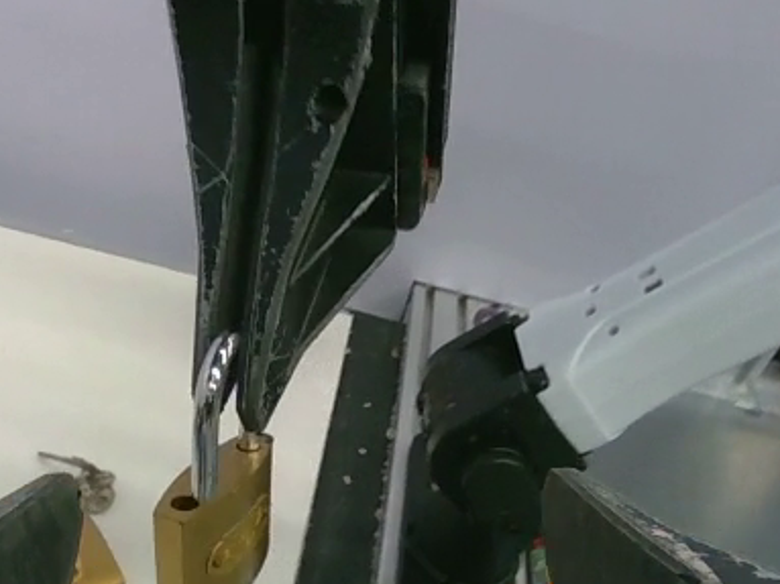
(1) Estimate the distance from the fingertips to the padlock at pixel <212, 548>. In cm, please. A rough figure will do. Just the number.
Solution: 6
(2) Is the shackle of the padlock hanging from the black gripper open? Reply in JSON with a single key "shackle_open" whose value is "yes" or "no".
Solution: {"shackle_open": "yes"}
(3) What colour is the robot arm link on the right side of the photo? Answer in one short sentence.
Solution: The robot arm link on the right is white.
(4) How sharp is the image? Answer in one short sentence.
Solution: The image is somewhat soft and grainy, with little fine detail.
